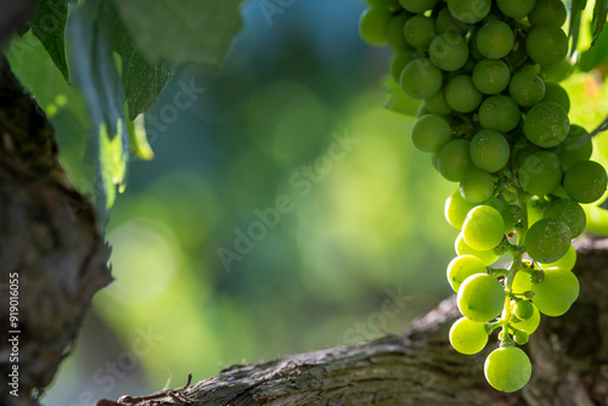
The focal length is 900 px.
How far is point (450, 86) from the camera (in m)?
0.260
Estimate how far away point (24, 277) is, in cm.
23.2
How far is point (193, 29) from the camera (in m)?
0.233
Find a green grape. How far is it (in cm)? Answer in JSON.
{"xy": [556, 292], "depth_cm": 25.2}
